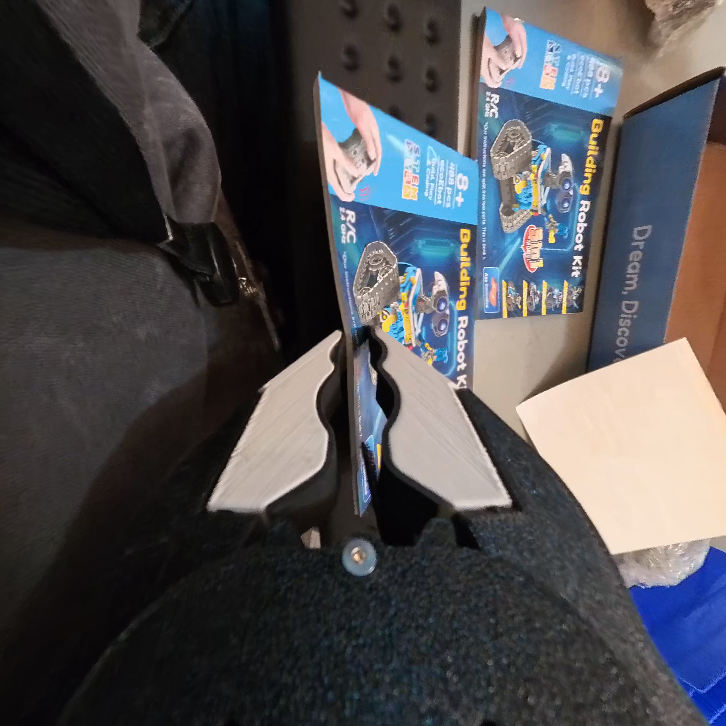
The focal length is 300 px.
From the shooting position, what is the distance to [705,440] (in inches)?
9.39

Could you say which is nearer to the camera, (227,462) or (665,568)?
(227,462)

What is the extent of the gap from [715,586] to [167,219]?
2.365 ft

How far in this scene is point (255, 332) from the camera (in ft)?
0.673

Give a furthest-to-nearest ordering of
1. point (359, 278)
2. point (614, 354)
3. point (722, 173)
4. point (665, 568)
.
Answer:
1. point (665, 568)
2. point (722, 173)
3. point (614, 354)
4. point (359, 278)

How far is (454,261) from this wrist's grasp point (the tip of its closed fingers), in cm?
8.2

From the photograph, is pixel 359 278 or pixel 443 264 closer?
pixel 359 278

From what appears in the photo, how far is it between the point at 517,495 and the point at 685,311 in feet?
1.401

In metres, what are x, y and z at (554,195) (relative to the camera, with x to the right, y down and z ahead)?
(0.147, -0.129, 0.234)

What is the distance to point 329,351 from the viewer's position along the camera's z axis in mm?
115

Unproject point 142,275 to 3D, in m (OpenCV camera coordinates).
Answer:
(-0.075, -0.030, 0.104)

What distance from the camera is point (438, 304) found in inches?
7.31

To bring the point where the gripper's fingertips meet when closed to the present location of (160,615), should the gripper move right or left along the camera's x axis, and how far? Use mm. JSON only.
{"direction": "left", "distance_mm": 29}

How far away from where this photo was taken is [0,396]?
0.075m

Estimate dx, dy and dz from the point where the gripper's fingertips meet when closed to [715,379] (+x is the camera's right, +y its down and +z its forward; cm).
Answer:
(43.6, 3.6, 22.3)

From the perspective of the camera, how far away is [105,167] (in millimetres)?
75

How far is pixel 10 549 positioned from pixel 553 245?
329mm

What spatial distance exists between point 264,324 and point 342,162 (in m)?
0.114

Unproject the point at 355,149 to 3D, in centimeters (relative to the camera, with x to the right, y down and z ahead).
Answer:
(-0.3, -9.3, 13.3)

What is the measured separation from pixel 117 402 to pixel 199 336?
4.4 centimetres

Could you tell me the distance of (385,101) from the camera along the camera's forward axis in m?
0.161

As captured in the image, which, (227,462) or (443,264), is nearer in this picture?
(227,462)

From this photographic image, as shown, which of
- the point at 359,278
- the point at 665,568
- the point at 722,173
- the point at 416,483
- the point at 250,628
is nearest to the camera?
the point at 250,628

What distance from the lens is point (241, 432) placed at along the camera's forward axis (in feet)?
0.264

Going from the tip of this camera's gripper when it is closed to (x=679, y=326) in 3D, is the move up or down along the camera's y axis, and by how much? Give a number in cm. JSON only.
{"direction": "up", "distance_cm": 2.5}

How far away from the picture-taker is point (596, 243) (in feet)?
0.866
